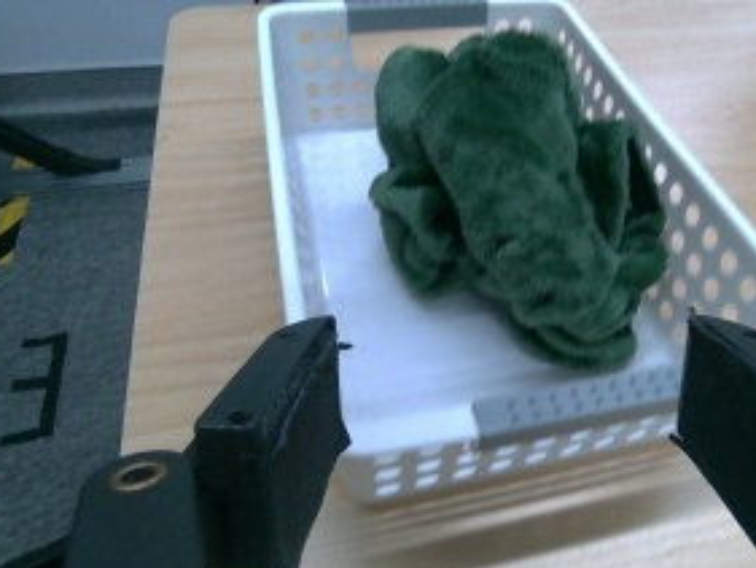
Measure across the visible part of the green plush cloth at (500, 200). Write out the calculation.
True span: about 12.4 cm
Endpoints: (372, 200), (657, 200)
Span in the image = 657 - 372 = 285 px
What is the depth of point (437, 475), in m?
0.206
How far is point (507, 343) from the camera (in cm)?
26.8
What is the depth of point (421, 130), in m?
0.236
